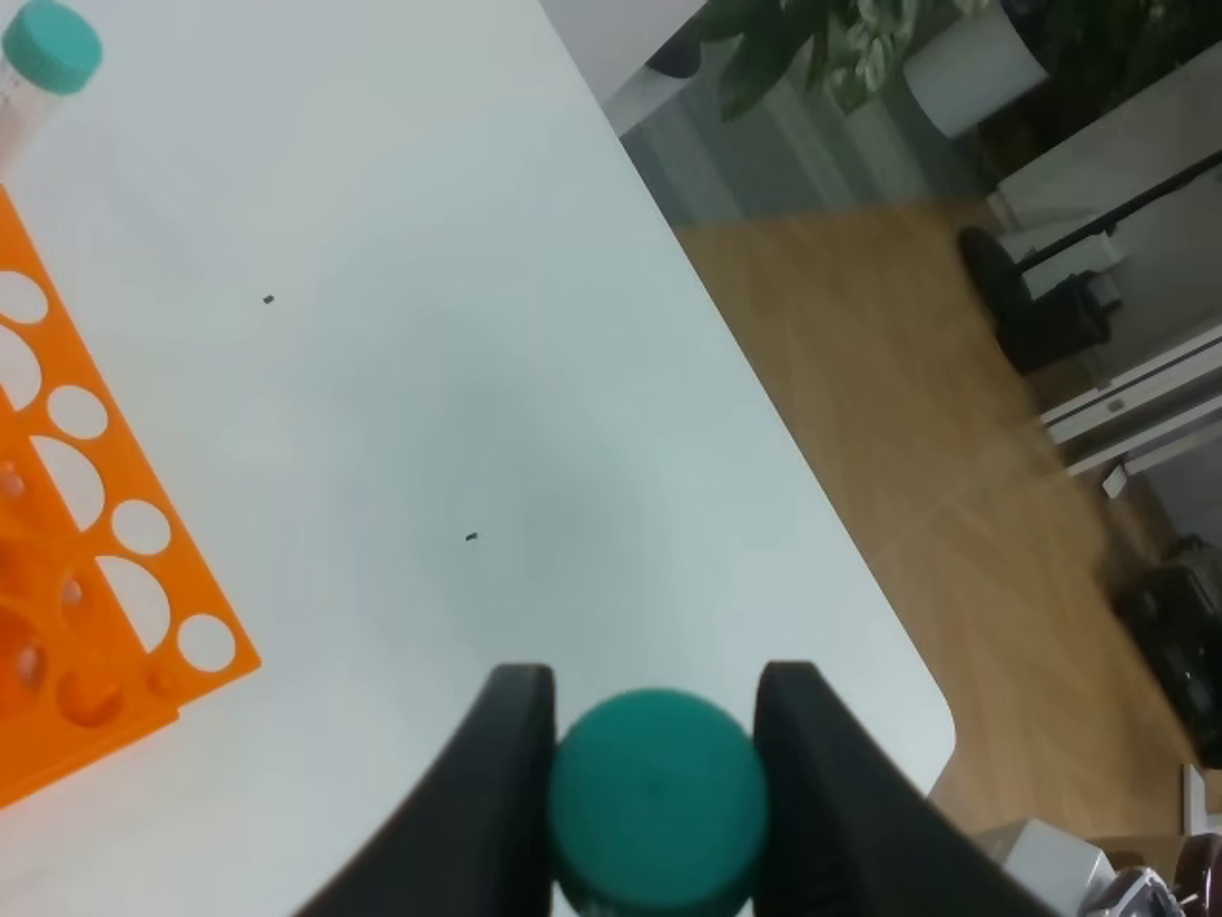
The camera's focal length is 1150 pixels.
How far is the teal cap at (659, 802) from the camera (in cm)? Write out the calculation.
Actual span: about 2.0 cm
Opposite edges: (550, 802), (768, 802)
Span in the image = 768 - 550 = 218 px
Depth = focal length * actual span / span in the image = 1150 * 2.0 / 218 = 10.6 cm
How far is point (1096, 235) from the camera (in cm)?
427.7
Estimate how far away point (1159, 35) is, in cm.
431.5
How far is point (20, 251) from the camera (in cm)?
32.4
